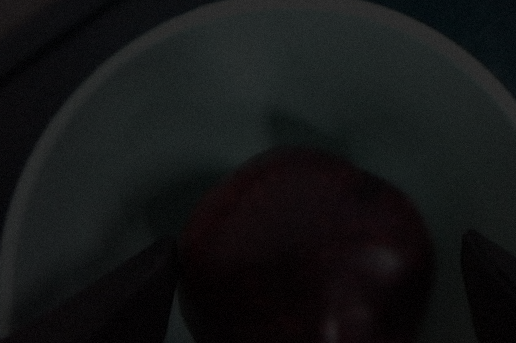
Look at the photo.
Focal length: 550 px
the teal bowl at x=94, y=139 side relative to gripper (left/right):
Left
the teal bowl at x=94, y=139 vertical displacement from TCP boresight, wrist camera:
Up: 0.021 metres
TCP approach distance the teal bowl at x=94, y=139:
0.014 metres
